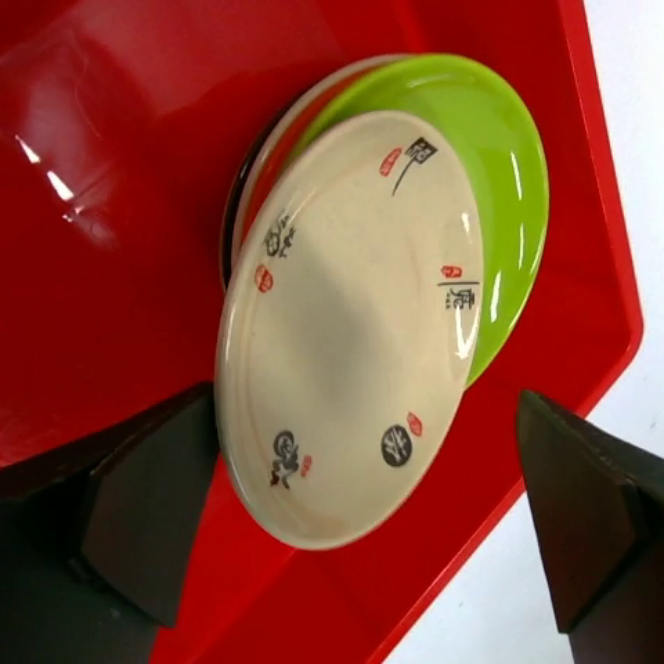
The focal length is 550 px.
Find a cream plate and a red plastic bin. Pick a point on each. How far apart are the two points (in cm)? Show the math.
Cream plate: at (350, 324), depth ≈ 18.9 cm
Red plastic bin: at (147, 97), depth ≈ 18.5 cm
Difference in the image plane ≈ 10.5 cm
Depth difference = 18.9 - 18.5 = 0.4 cm
Straight-line distance = √(difference in the image plane² + depth difference²) = √(10.5² + 0.4²) = 10.5 cm
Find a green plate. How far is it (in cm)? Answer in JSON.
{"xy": [451, 90], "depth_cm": 19.4}
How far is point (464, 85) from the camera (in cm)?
19.5
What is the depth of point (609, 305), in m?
0.291
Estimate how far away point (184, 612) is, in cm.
27.0
